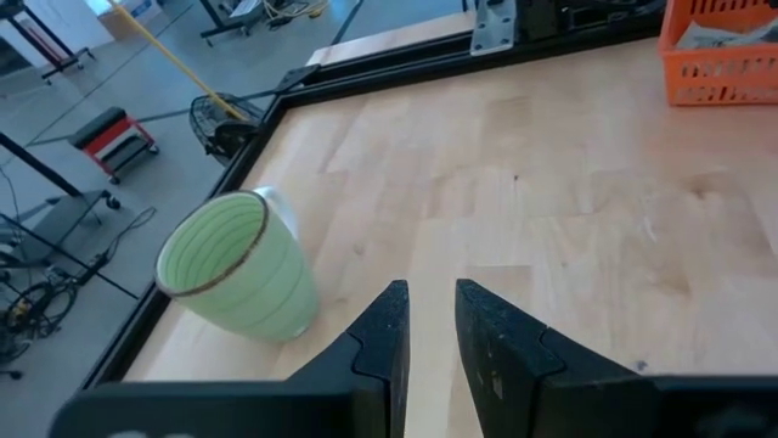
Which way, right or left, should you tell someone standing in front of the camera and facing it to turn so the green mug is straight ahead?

right

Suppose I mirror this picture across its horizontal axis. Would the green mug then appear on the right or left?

left

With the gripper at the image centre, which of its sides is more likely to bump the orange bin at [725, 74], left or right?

right

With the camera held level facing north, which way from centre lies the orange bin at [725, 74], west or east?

east

